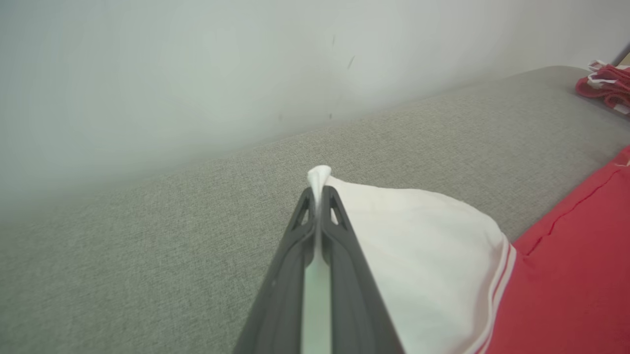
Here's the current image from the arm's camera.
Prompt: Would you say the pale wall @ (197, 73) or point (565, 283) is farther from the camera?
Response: the pale wall @ (197, 73)

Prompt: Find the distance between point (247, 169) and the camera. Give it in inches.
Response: about 9.1 in

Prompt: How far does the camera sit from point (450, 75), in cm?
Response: about 48.3 cm

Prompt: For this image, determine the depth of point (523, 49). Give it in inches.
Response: about 20.8 in

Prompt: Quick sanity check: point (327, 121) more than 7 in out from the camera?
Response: yes

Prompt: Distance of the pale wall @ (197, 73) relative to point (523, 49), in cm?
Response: about 69.8 cm

